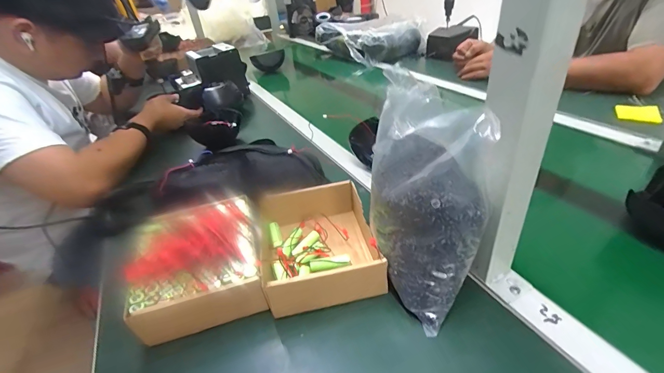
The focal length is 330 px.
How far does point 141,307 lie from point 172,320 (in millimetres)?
32

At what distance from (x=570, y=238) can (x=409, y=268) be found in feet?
0.928

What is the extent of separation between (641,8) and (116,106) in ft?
4.561

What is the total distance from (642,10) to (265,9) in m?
2.040

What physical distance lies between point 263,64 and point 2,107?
82.6cm

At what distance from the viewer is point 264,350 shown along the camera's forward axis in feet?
1.093

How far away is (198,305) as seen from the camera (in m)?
0.332

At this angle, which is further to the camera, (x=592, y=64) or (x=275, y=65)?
(x=275, y=65)

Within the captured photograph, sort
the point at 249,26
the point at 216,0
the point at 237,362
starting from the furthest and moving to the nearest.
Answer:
the point at 249,26 → the point at 216,0 → the point at 237,362

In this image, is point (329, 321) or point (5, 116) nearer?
point (329, 321)

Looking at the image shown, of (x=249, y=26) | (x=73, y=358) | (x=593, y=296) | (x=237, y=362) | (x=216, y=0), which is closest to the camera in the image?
(x=237, y=362)

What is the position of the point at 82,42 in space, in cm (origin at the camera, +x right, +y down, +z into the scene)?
(-50.3, -29.0, 66.4)

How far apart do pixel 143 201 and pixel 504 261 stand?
55.1 cm

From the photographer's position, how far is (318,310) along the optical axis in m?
0.360

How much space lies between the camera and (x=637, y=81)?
746 mm

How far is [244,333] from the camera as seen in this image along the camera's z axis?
0.350 m

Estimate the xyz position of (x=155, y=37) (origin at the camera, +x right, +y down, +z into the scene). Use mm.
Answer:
(-394, -334, 735)

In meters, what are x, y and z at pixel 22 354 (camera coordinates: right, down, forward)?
(-1.062, 0.577, 1.129)

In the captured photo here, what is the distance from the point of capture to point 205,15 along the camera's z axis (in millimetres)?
1839

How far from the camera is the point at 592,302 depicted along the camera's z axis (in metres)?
0.435

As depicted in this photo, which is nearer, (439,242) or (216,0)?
(439,242)

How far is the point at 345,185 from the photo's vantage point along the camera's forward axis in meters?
0.468

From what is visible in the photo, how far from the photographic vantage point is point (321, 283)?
33.9 centimetres
